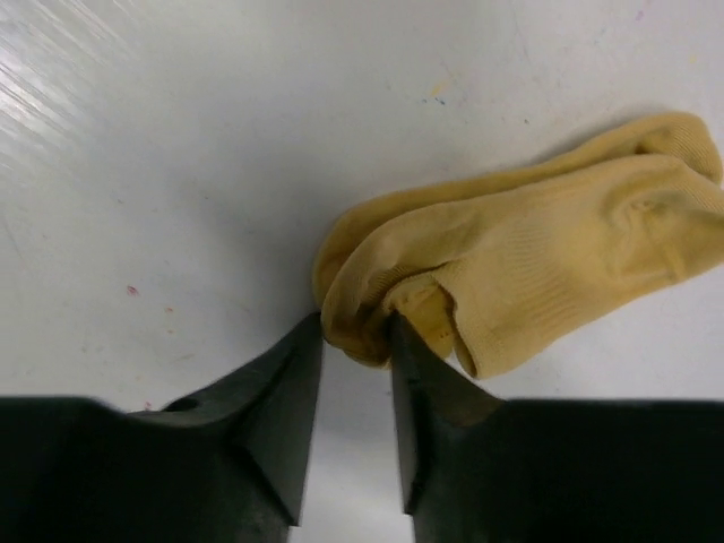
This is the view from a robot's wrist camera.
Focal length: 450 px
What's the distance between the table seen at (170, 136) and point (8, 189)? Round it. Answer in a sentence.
From the table seen at (170, 136) to point (8, 189) it is 4 cm.
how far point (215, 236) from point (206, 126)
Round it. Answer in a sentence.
A straight line from point (215, 236) to point (206, 126) would be 3 cm long.
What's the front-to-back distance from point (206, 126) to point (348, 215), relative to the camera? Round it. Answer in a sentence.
Taking point (206, 126) as the reference, point (348, 215) is farther away by 2 cm.
